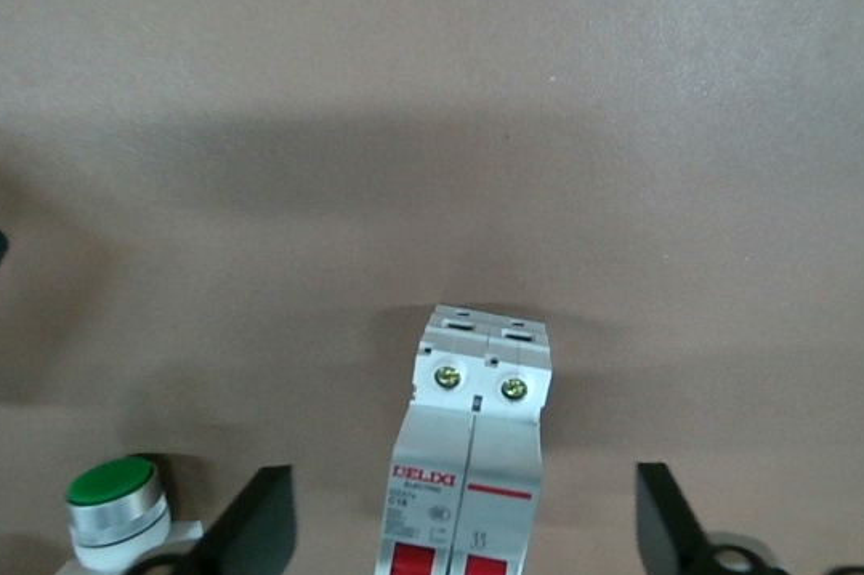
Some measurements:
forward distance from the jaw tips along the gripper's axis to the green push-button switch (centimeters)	4.3
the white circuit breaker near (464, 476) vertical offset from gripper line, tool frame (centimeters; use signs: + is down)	-0.8
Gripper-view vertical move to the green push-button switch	down
